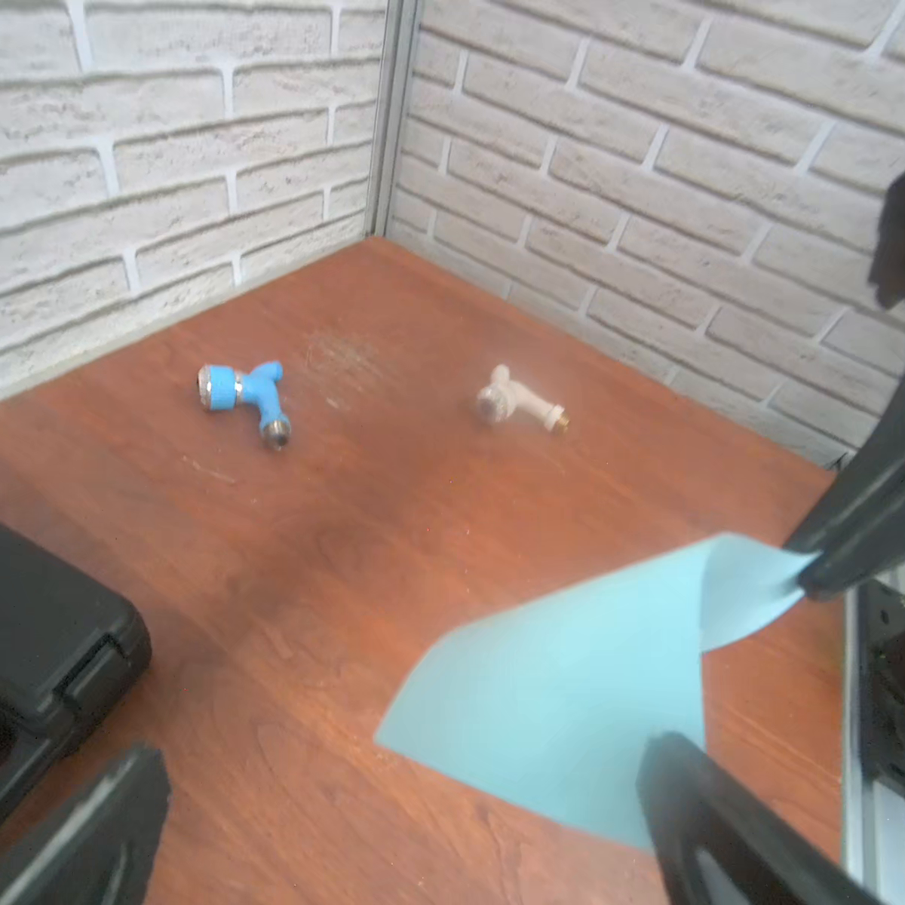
The side offset from the fingertips to the small blue tap fitting at column 227, row 388 works out to 167 millimetres to the left.
Counting only the direction the gripper points, the small blue tap fitting at column 227, row 388 is ahead of the jaw tips by 380 millimetres.
